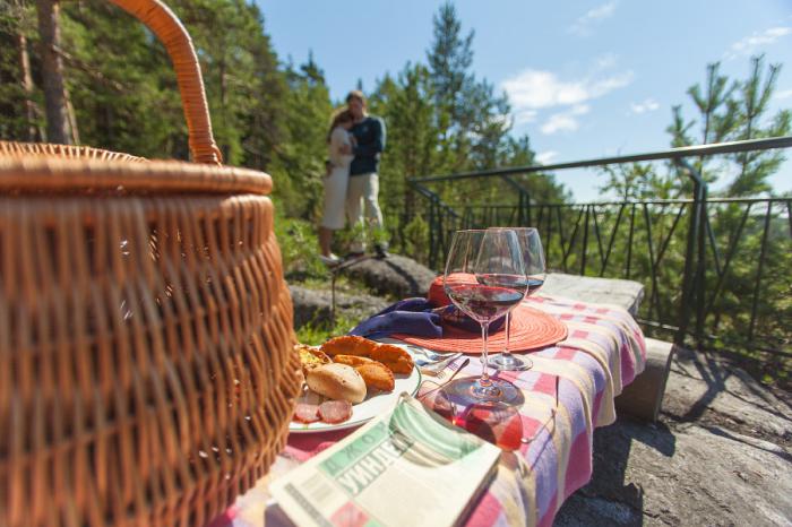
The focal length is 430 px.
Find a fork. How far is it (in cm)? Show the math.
Pixel: (430, 355)
Opposite edges: (407, 350), (461, 354)
Size in pixels = sqrt((461 - 407)^2 + (354 - 350)^2) = 54 px
Actual size: about 8.3 cm
Distance = focal length * actual size / size in pixels = 430 * 8.3 / 54 = 66.1 cm
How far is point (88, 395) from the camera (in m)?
0.260
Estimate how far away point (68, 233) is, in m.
0.256
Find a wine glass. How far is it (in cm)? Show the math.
Pixel: (485, 297)
Opposite edges: (481, 402), (485, 230)
Size in pixels = sqrt((485 - 481)^2 + (402 - 230)^2) = 172 px
Actual size: about 23.8 cm
Distance = focal length * actual size / size in pixels = 430 * 23.8 / 172 = 59.5 cm
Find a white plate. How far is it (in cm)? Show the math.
Pixel: (366, 406)
Opposite edges: (290, 432), (420, 381)
Size in pixels = sqrt((420 - 290)^2 + (432 - 381)^2) = 140 px
Actual size: about 16.5 cm
Distance = focal length * actual size / size in pixels = 430 * 16.5 / 140 = 50.7 cm
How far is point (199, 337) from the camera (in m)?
0.306
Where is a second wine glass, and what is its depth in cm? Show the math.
Pixel: (532, 287)
Opposite edges: (509, 370), (534, 229)
Size in pixels = sqrt((534 - 509)^2 + (370 - 229)^2) = 143 px
Actual size: about 21.7 cm
Distance = focal length * actual size / size in pixels = 430 * 21.7 / 143 = 65.3 cm
